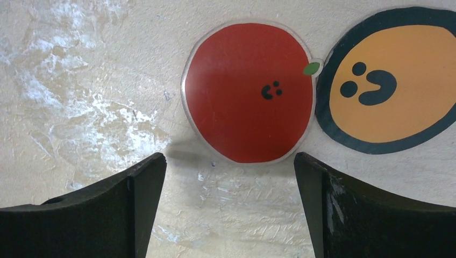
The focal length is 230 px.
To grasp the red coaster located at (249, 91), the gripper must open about 3in.
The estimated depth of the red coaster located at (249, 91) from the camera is 6in.
